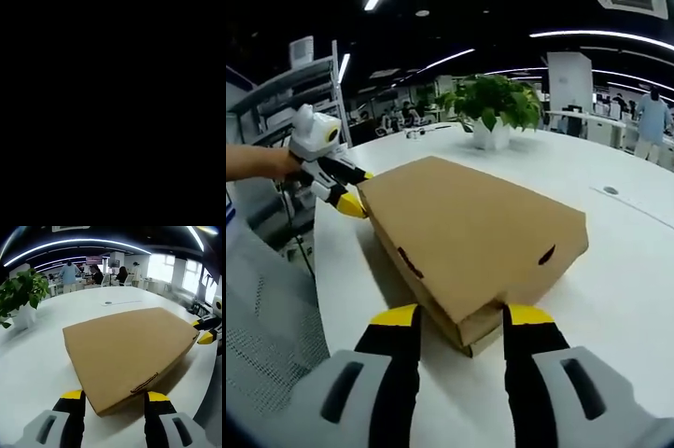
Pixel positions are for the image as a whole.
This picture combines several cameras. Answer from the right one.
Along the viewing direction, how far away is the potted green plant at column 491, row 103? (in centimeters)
53.8 cm.
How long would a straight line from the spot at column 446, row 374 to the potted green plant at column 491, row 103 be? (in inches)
26.5 in.
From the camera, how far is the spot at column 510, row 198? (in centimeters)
18.1 cm.
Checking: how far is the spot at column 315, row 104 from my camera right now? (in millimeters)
2310 mm.
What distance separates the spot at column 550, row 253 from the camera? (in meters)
0.125 m.
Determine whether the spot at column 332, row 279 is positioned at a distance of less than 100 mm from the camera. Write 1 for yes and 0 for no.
0
